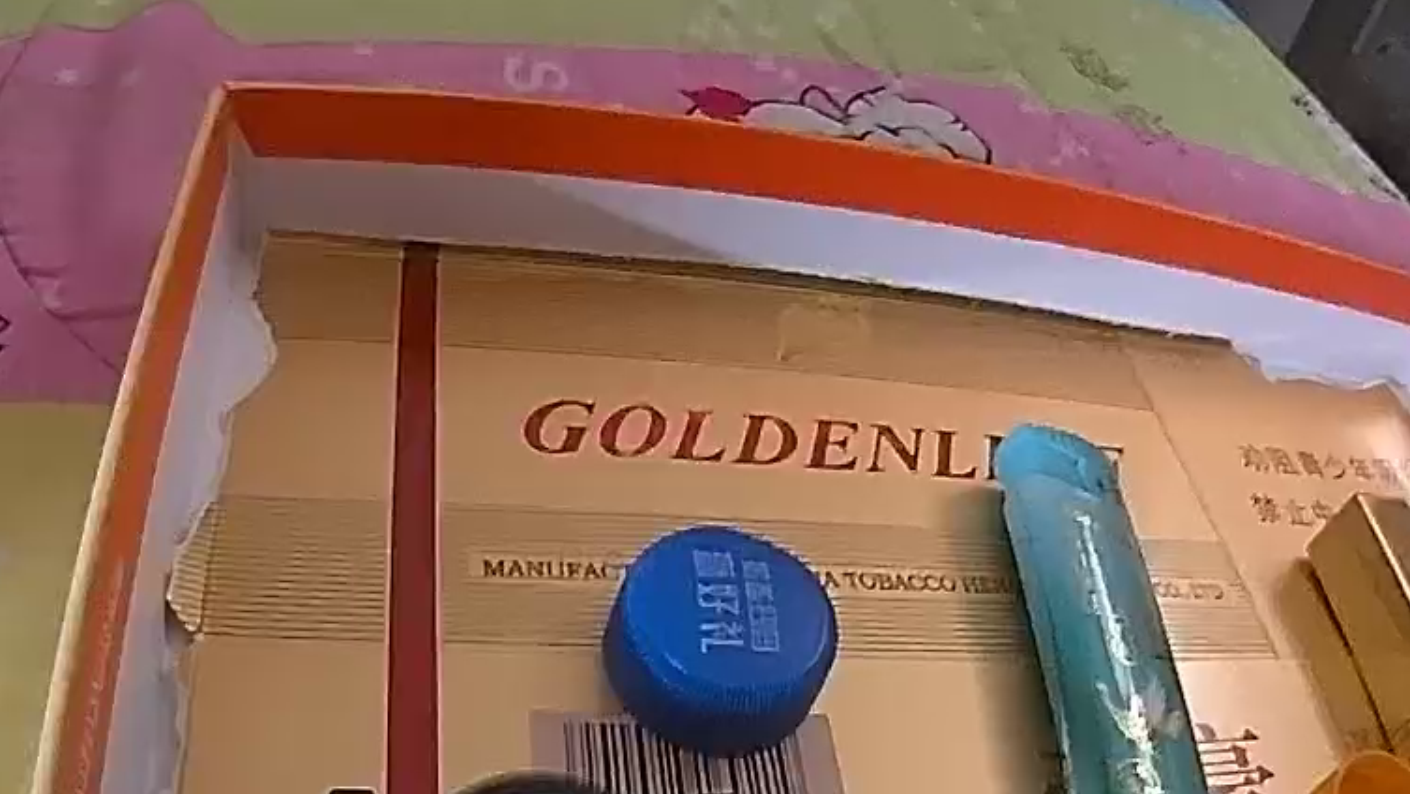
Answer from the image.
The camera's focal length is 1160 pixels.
To fit around the blue cap, the fingers should spread 2.9 centimeters.
As far as I can tell, the blue cap is 14.3 centimeters from the camera.
